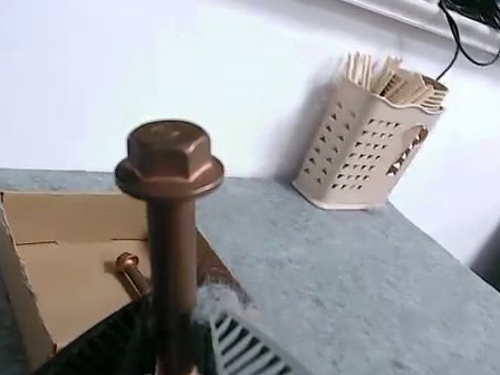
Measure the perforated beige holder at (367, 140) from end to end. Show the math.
True span ≈ 15.3 cm
Edge pixels: (339, 208), (388, 102)
Span in the image = √((388 - 339)² + (208 - 102)²) = 117 px
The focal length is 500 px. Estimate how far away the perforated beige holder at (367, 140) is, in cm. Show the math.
Depth = focal length × true span / span in the image = 500 × 15.3 / 117 = 65.4 cm
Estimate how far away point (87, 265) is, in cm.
42.2
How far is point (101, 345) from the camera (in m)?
0.109
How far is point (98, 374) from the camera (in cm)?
10.0
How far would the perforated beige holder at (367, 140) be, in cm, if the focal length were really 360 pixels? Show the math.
Depth = focal length × true span / span in the image = 360 × 15.3 / 117 = 47.1 cm
